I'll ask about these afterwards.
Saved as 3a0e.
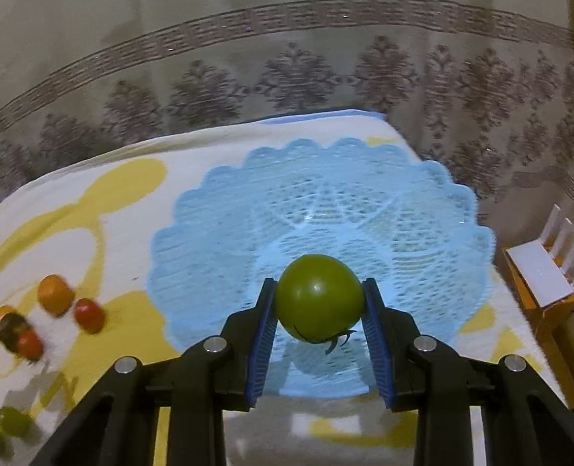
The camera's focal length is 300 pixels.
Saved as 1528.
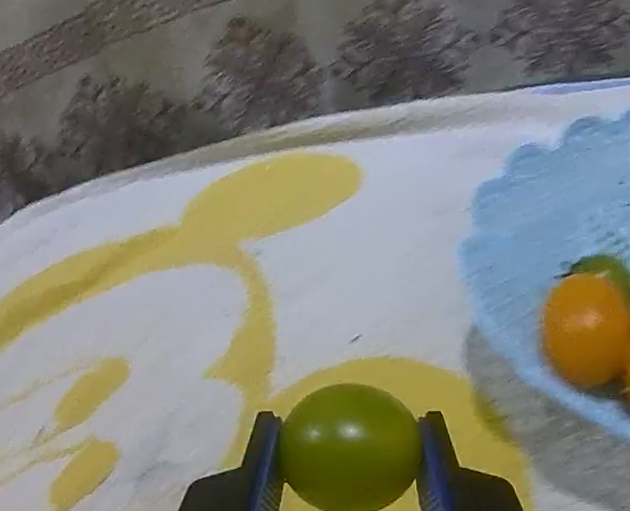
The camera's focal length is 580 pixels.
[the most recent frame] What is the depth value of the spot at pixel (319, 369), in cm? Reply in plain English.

The camera's distance to the spot at pixel (319, 369) comes out to 27.8 cm.

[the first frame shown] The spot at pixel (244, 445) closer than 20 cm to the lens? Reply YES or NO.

YES

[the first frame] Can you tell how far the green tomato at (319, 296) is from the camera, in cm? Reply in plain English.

The green tomato at (319, 296) appears at a camera distance of 10.4 cm.

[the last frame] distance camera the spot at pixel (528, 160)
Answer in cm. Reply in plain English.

The spot at pixel (528, 160) lies at roughly 26.5 cm from the camera.

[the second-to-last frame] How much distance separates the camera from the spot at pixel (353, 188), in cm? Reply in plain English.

The range from the camera to the spot at pixel (353, 188) is 25.5 cm.

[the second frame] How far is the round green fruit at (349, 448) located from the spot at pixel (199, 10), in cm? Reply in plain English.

distance from the round green fruit at (349, 448) to the spot at pixel (199, 10) is roughly 52.5 cm

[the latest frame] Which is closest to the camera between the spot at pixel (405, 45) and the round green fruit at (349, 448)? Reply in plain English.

Weighing the spot at pixel (405, 45) against the round green fruit at (349, 448) for camera distance, the nearer is the round green fruit at (349, 448).

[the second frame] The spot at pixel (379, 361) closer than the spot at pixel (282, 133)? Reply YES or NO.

YES

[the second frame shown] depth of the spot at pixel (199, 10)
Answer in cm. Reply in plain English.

From the lens, the spot at pixel (199, 10) is about 53.1 cm away.

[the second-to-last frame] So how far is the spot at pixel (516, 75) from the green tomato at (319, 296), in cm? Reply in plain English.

The green tomato at (319, 296) lies at a distance from the spot at pixel (516, 75) of about 50.4 cm.

